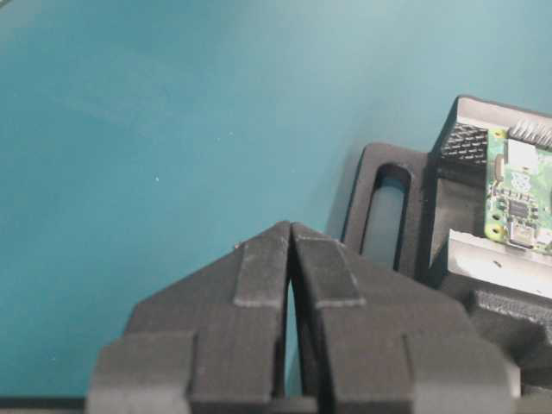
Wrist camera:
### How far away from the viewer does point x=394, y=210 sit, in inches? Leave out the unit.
11.2

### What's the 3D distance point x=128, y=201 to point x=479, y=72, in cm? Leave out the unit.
23.2

